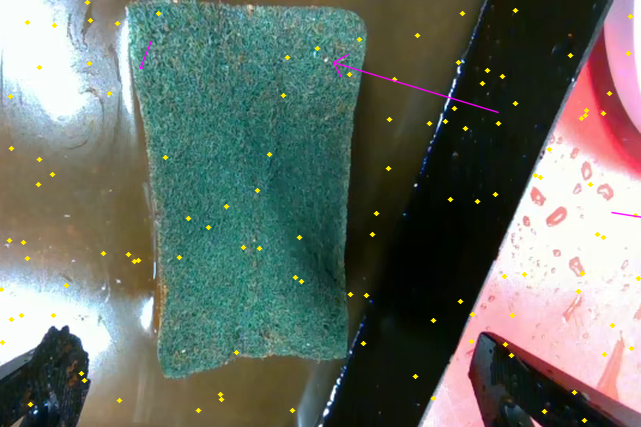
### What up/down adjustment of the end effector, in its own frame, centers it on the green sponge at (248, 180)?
Target offset 3.0 cm up.

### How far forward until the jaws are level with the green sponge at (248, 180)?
Looks like 4.1 cm.

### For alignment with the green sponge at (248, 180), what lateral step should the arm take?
That's 0.8 cm left.

